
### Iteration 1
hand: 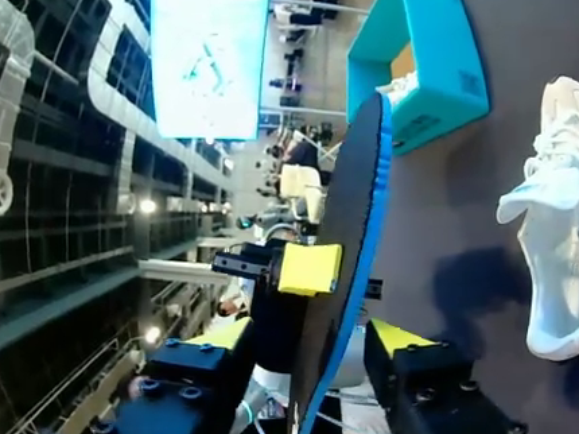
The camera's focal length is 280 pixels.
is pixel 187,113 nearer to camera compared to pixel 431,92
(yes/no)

No.


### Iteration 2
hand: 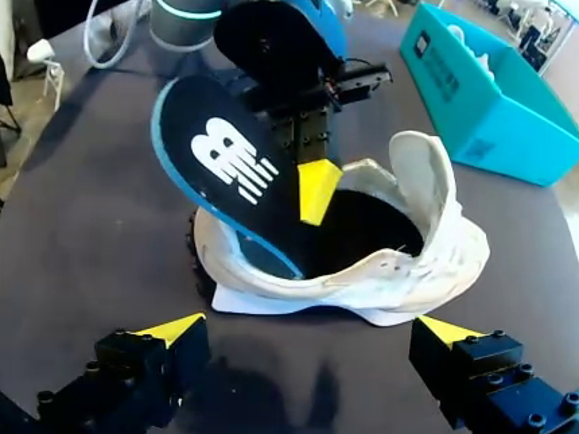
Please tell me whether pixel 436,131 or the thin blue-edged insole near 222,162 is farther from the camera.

Pixel 436,131.

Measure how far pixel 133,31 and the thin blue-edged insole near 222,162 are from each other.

2.0 feet.

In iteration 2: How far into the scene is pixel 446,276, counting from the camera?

0.7 feet.


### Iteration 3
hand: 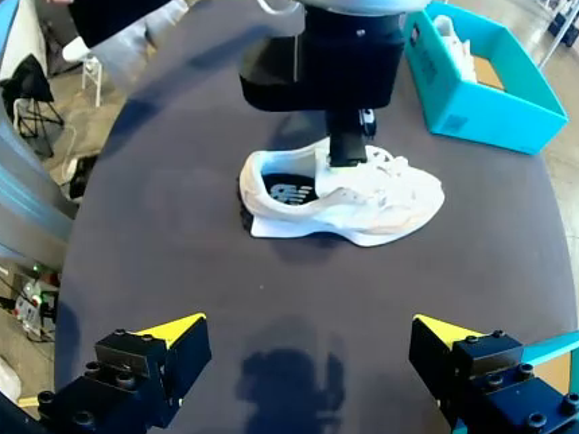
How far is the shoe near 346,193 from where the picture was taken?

1.0 feet.

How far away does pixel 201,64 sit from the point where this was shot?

1.8 feet.

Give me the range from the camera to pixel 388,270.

1.2 feet.

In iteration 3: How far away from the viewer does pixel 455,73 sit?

1.2 feet.

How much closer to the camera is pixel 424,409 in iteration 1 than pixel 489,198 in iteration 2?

1.0 feet.

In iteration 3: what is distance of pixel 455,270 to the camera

1.2 feet.

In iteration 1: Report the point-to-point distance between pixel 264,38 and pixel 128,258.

17.0 feet.

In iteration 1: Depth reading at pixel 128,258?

16.5 feet.

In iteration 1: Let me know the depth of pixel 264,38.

4.2 feet.

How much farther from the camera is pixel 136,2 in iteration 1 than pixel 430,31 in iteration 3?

10.3 feet.

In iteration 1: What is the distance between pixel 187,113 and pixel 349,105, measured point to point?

3.9 feet.

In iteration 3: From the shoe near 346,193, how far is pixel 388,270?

0.5 feet.

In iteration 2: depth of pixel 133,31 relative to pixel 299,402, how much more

0.9 feet.

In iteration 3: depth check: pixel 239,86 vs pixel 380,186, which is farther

Pixel 239,86.

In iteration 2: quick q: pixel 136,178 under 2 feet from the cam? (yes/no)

Yes.

